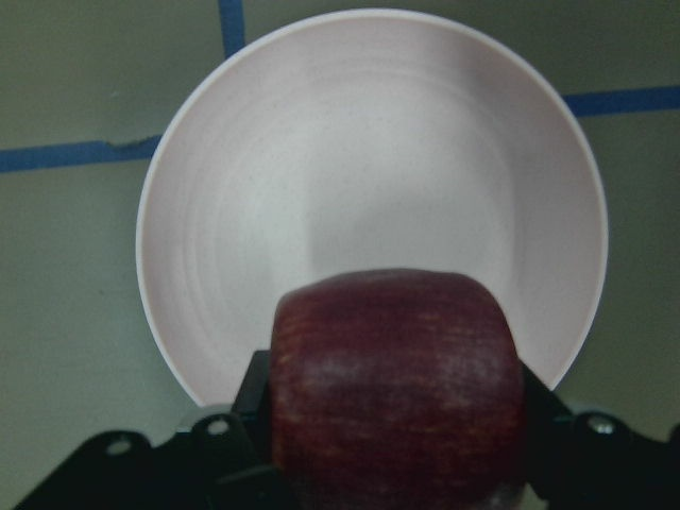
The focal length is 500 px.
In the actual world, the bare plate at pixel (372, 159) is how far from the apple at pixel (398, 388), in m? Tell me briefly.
Estimated: 0.124 metres.
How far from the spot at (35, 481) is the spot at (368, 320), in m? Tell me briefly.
Roughly 0.233 metres.
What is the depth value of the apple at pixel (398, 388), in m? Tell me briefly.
0.118 metres.
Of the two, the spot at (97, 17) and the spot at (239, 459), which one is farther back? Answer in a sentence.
The spot at (97, 17) is more distant.
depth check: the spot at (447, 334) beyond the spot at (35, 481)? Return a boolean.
False
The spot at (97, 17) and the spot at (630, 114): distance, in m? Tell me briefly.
Close to 0.232 metres.
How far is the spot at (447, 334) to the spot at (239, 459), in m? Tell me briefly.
0.059 metres or so.
